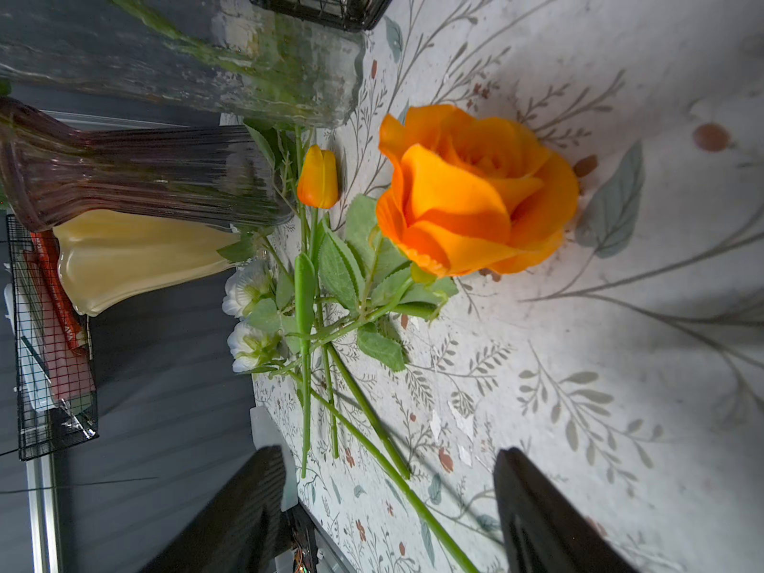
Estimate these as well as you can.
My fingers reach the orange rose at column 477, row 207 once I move 0.02 meters right, 0.06 meters up and 0.03 meters forward.
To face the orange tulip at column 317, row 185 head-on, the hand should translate 0.06 meters left and 0.04 meters up.
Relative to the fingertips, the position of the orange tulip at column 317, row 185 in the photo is higher.
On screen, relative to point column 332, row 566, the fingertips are higher.
